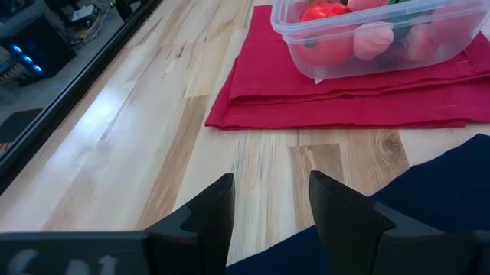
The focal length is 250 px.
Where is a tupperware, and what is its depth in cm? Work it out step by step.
Location: (318, 38)
Opposite edges: (283, 40), (472, 40)
Size in the image = 472 - 283 = 189 px
Real size ≈ 14.7 cm
Distance = focal length × real size / size in the image = 250 × 14.7 / 189 = 19.4 cm
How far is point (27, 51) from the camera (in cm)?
248.8
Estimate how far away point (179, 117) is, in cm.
27.6
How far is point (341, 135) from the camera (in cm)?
20.1
